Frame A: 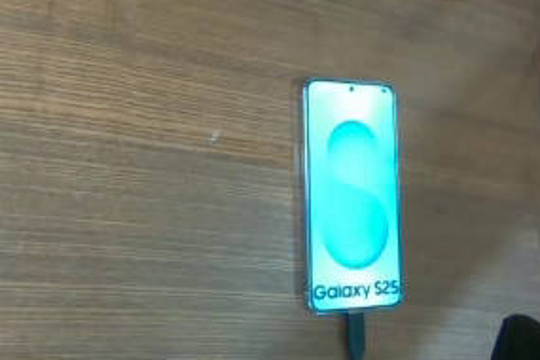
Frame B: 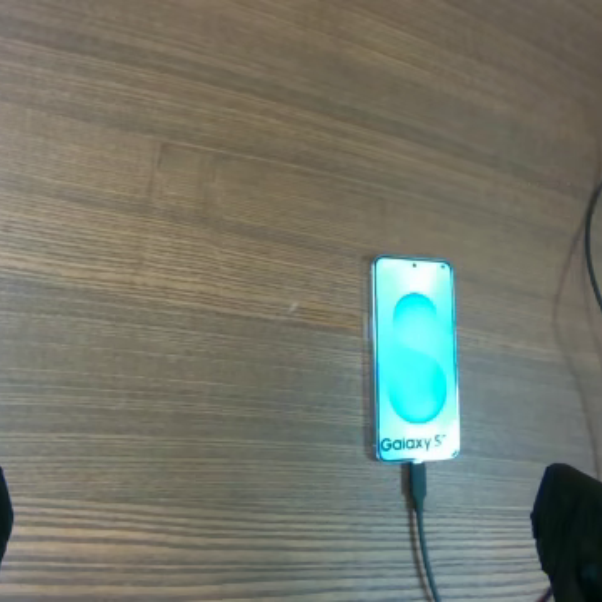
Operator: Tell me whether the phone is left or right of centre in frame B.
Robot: right
